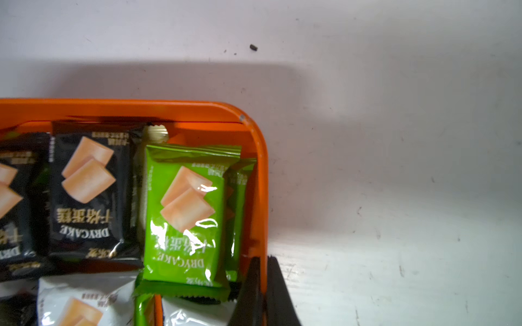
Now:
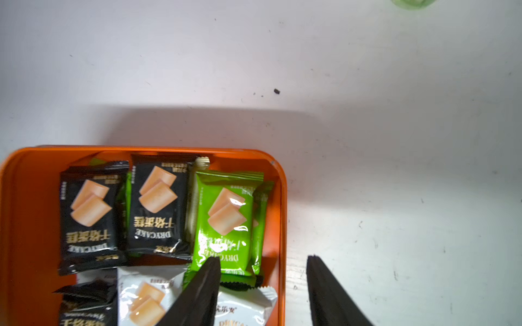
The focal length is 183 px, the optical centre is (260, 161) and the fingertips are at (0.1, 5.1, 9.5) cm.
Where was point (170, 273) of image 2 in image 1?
[113, 284]
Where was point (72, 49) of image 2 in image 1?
out of view
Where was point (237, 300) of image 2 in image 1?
[203, 319]
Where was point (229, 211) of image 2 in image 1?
[191, 199]
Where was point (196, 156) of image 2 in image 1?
[145, 124]
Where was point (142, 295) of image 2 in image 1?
[72, 316]
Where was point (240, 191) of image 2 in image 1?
[205, 171]
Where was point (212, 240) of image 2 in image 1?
[168, 239]
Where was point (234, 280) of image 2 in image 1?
[198, 294]
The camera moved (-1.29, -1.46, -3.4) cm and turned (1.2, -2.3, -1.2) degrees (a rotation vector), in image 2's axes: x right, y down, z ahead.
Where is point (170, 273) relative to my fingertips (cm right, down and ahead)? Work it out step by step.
In image 1: (113, 284)
Lens distortion: small
Corrected for the turn = (113, 284) rotated by (-1.2, 2.3, 1.2) degrees = (120, 283)
Parallax in x = 120 − 170 = -50 px
Pixels from centre = 120 − 260 = -140 px
Depth = (focal length × move right − pixels from centre × move ahead) / parallax = (183 × (-1.29) − (-140) × (-3.4)) / (-50) = (-236.07 − 476) / (-50) = -712.07 / (-50) = 14.2 cm
Right of the camera ≈ -7.0 cm
Down from the camera ≈ 8.1 cm
From the fingertips = (right, down, depth) − fingertips = (-7.0, 8.1, 14.2) − (0.1, 5.1, 9.5) = (-7.1, 3.0, 4.7) cm
Would closing now pinch that exact spot? no
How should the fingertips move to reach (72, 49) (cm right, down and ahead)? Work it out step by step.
In image 1: out of view, so can't triangulate
Estimated depth ≈ 17.1 cm
Right of the camera ≈ -17.6 cm
Down from the camera ≈ -9.7 cm
From the fingertips = (right, down, depth) − fingertips = (-17.6, -9.7, 17.1) − (0.1, 5.1, 9.5) = (-17.7, -14.8, 7.6) cm
Would closing now pinch that exact spot? no
